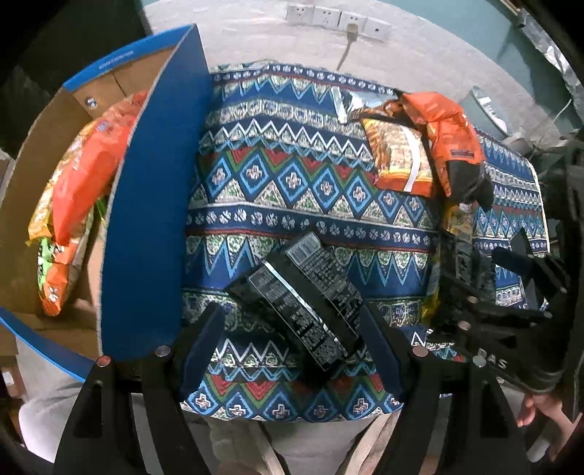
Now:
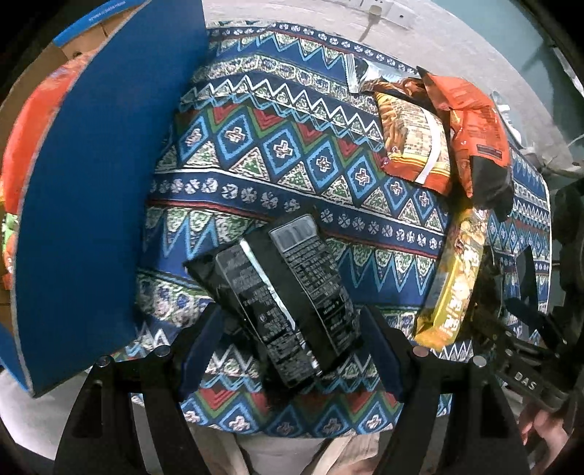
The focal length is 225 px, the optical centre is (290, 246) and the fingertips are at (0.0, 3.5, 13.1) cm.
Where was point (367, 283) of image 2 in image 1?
[373, 280]
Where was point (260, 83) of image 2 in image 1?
[266, 125]
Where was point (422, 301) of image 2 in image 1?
[424, 290]
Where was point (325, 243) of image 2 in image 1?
[330, 252]
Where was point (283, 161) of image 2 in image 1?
[295, 190]
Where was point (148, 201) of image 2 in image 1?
[185, 232]
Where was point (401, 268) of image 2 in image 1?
[401, 265]
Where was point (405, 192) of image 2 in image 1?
[397, 200]
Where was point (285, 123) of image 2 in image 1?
[292, 158]
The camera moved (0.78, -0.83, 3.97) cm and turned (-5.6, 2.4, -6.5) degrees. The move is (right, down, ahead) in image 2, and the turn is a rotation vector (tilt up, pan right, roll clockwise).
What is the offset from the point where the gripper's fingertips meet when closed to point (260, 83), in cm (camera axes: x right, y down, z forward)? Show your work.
Same point in image 1: (266, 125)
Lens distortion: too large to triangulate
Depth by eye ≈ 14.9 cm
Right of the camera ≈ -2.5 cm
Down from the camera ≈ -13.5 cm
From the fingertips = (right, down, depth) - fingertips = (-2.5, -13.5, 14.9) - (0.0, 3.5, 13.1) = (-2.5, -17.0, 1.8) cm
Between the fingers? no
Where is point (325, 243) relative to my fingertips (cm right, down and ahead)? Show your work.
Same point in image 1: (330, 252)
Lens distortion: small
Without the rotation = (330, 252) rotated by (5.6, -2.4, 6.5) degrees = (321, 234)
Parallax in y = 234 - 243 = -9 px, too small to triangulate
Depth by eye ≈ 13.7 cm
Right of the camera = (x - centre x) · depth / focal length = (325 - 290) · 13.7 / 225 = 2.1 cm
Down from the camera = (y - centre y) · depth / focal length = (243 - 246) · 13.7 / 225 = -0.2 cm
From the fingertips = (right, down, depth) - fingertips = (2.1, -0.2, 13.7) - (0.0, 3.5, 13.1) = (2.1, -3.7, 0.6) cm
Between the fingers? no
